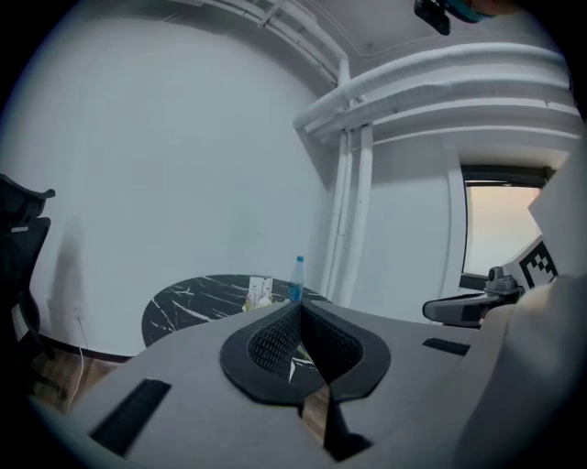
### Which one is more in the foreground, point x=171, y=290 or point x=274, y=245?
Going with point x=171, y=290.

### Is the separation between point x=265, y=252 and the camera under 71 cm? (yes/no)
no

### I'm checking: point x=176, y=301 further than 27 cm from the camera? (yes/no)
yes

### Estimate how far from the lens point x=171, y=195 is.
It's about 59.9 cm away.

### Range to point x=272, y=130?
That's 91.4 cm.

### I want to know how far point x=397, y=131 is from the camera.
Roughly 81.9 cm.

